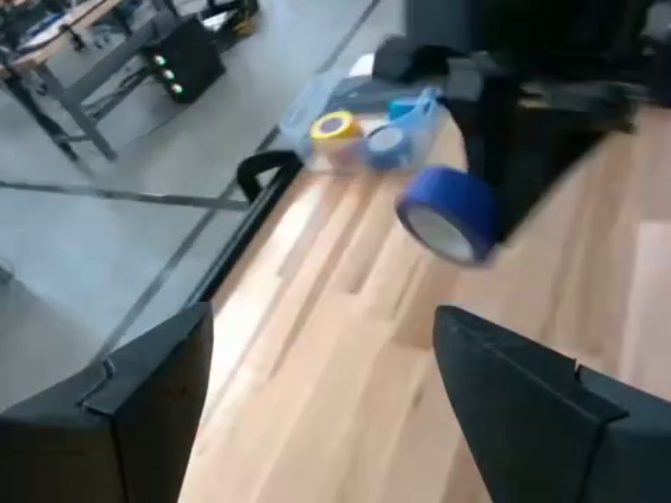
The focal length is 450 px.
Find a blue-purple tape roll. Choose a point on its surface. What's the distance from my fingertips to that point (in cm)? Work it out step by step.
Where the fingertips would meet: pixel (327, 335), depth: about 11.0 cm
Blue-purple tape roll: pixel (448, 203), depth: about 23.4 cm
Ahead = object depth - fingertip depth = 23.4 - 11.0 = 12.4 cm
Right of the fingertips: about 7.4 cm
Down from the fingertips: about -4.6 cm
Distance = sqrt(ahead^2 + right^2 + down^2) = sqrt(12.4^2 + 7.4^2 + (-4.6)^2) = 15.2 cm
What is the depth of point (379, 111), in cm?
61.8
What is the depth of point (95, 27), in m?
3.646
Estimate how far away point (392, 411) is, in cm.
37.5
